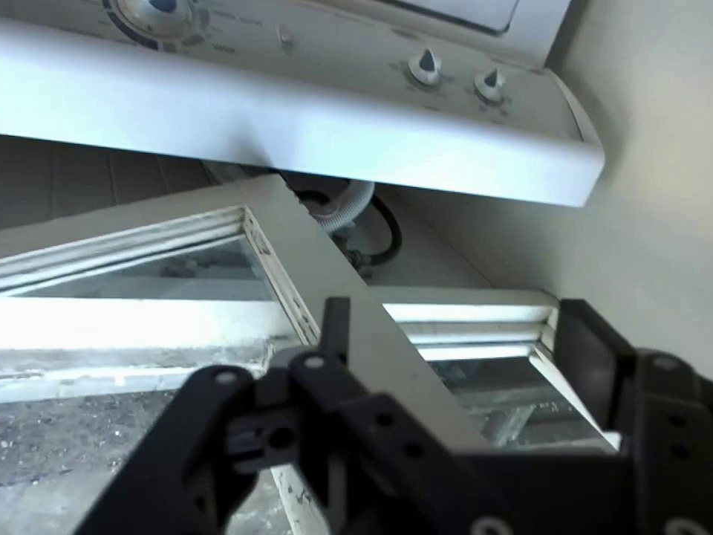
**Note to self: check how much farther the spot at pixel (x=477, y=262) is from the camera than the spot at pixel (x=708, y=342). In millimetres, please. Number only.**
321

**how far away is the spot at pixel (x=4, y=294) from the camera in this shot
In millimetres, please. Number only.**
407

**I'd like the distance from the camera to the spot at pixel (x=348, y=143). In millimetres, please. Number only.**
523

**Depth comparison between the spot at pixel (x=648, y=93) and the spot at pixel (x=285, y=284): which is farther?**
spot at pixel (x=648, y=93)

